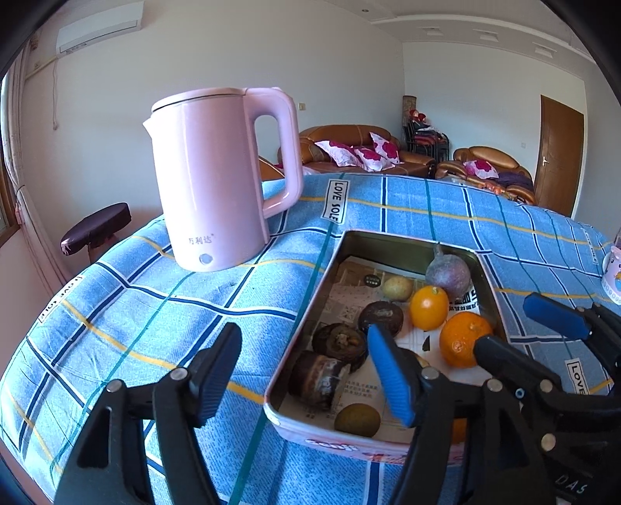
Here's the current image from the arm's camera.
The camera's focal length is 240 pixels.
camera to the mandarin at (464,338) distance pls Approximately 14 cm
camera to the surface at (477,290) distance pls Approximately 19 cm
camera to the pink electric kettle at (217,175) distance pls Approximately 24 cm
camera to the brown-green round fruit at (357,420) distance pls Approximately 11 cm
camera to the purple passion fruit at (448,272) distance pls Approximately 19 cm
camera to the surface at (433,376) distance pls Approximately 7 cm
